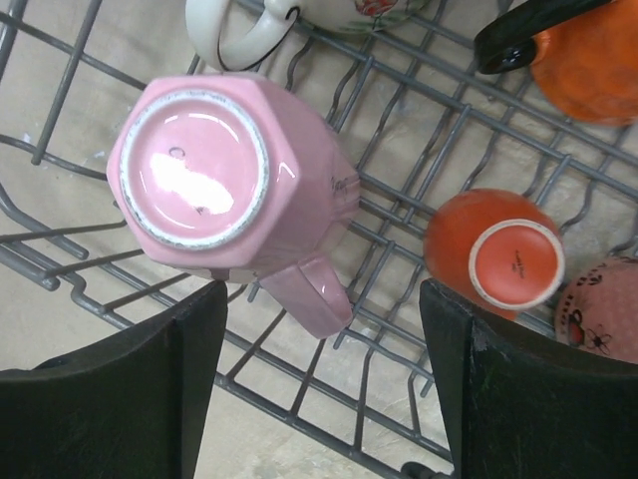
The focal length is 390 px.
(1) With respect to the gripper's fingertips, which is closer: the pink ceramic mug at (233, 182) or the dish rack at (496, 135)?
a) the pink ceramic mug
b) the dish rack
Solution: a) the pink ceramic mug
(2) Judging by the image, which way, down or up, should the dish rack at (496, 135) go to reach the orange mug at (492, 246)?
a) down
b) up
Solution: a) down
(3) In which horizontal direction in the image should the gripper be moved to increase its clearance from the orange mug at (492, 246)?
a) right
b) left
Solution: b) left
